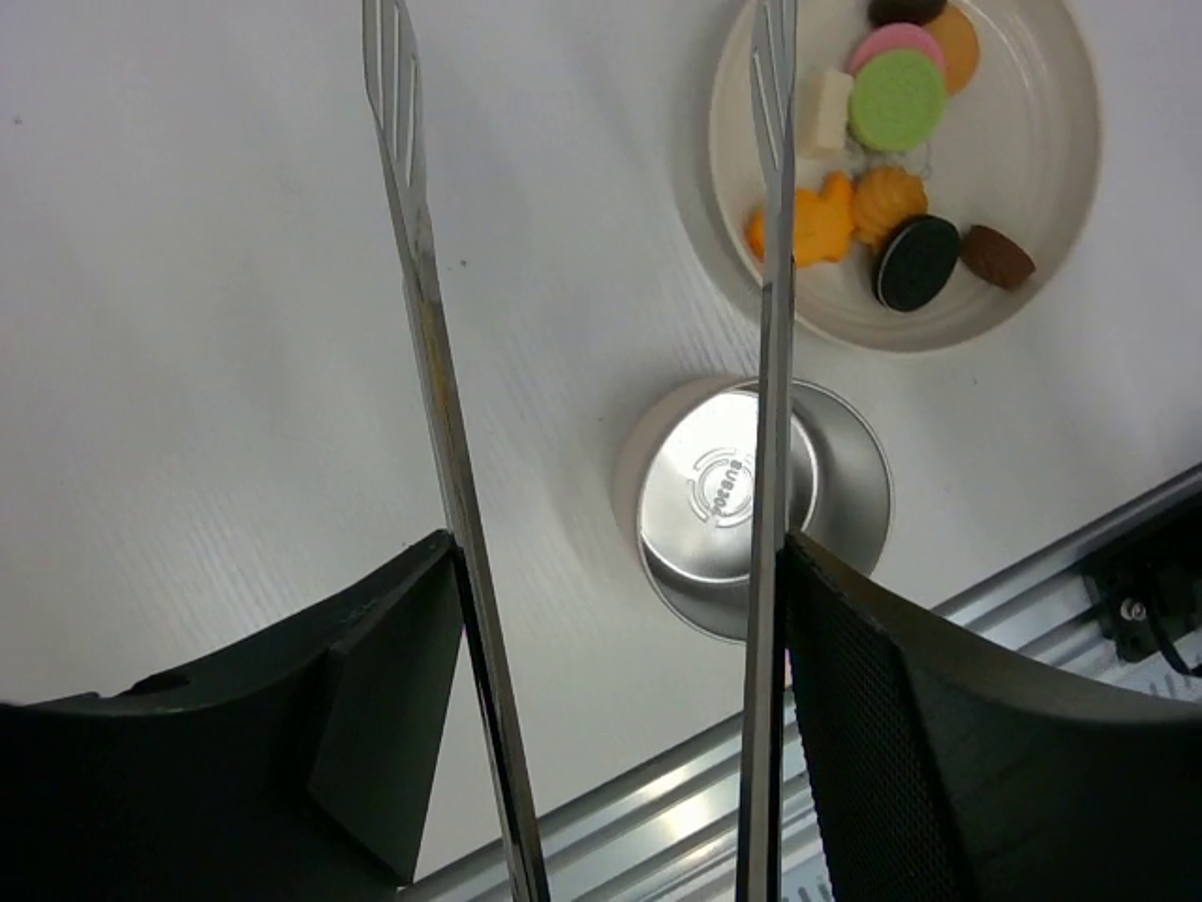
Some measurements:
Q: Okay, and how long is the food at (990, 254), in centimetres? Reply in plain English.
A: The longest visible dimension of the food at (990, 254) is 3.5 centimetres.
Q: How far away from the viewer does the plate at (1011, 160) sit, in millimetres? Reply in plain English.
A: From the lens, the plate at (1011, 160) is about 370 millimetres away.
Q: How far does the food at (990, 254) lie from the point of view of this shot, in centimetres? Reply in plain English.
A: In this image, the depth of the food at (990, 254) is roughly 35.7 centimetres.
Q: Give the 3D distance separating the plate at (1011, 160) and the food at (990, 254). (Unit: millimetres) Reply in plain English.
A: As the crow flies, the plate at (1011, 160) to the food at (990, 254) is 56 millimetres.
